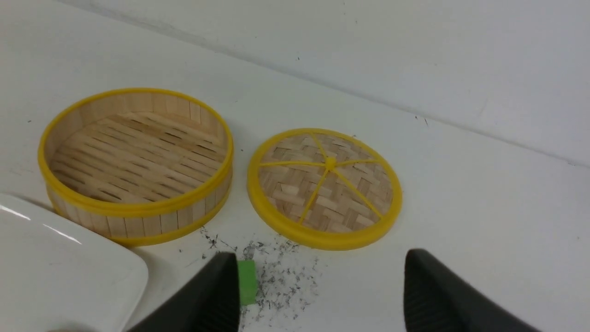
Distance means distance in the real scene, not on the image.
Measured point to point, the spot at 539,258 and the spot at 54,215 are 607 mm apart.
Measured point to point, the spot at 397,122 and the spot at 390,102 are 57 mm apart.
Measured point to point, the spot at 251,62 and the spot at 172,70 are 151 mm apart.
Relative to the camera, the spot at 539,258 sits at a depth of 569 mm.
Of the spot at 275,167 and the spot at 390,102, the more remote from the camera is the spot at 390,102.
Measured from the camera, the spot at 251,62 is 813 mm away.
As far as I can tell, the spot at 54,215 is 465 mm from the camera.
